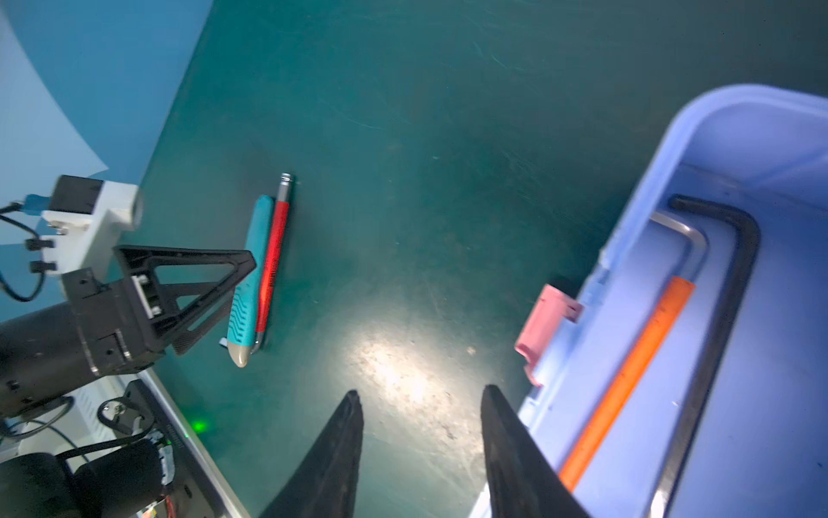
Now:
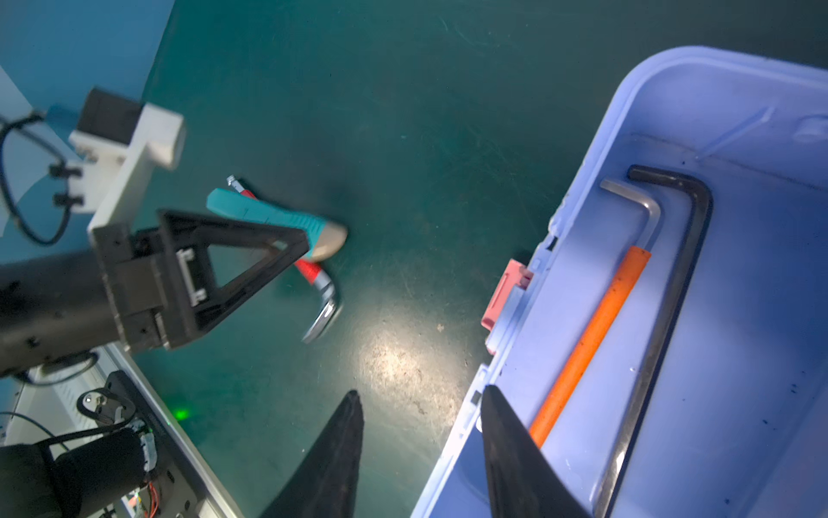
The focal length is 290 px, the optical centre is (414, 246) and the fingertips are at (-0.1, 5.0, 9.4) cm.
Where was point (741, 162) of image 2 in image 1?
[791, 195]
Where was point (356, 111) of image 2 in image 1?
[386, 131]
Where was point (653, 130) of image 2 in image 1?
[699, 161]
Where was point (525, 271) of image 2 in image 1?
[570, 301]
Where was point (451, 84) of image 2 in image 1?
[485, 108]
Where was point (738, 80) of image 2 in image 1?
[799, 119]
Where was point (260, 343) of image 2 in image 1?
[283, 359]
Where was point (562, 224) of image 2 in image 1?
[616, 258]
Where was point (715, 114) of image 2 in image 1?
[768, 150]
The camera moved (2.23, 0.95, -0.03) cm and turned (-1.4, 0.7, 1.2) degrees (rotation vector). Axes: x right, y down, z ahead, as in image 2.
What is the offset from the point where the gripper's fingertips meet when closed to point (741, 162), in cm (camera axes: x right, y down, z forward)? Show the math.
Match in image 1: (791, 195)
Lens distortion: small
Without the rotation = (791, 195) rotated by (1.4, -0.7, -1.2) degrees = (782, 181)
Parallax in x = 782 - 741 = 41 px
Pixels from centre = 782 - 414 = 368 px
Depth = (focal length * move right - pixels from centre * move ahead) / parallax = (290 * 2.23 - 368 * (-0.03)) / 41 = (646.7 - (-11.04)) / 41 = 657.74 / 41 = 16.0 cm
Right of the camera ≈ 18.2 cm
Down from the camera ≈ -4.4 cm
From the fingertips = (right, down, depth) - fingertips = (18.2, -4.4, 16.0) - (-0.1, 5.0, 9.4) = (18.3, -9.4, 6.6) cm
Between the fingers? no
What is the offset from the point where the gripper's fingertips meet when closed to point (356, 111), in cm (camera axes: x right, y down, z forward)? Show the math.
Match in image 1: (386, 131)
Lens distortion: small
Without the rotation = (386, 131) rotated by (1.4, -0.7, -1.2) degrees = (380, 123)
Parallax in x = 380 - 356 = 24 px
Pixels from centre = 380 - 414 = -34 px
Depth = (focal length * move right - pixels from centre * move ahead) / parallax = (290 * 2.23 - (-34) * (-0.03)) / 24 = (646.7 - 1.02) / 24 = 645.68 / 24 = 26.9 cm
Right of the camera ≈ -5.4 cm
Down from the camera ≈ -11.7 cm
From the fingertips = (right, down, depth) - fingertips = (-5.4, -11.7, 26.9) - (-0.1, 5.0, 9.4) = (-5.3, -16.7, 17.5) cm
Between the fingers? no
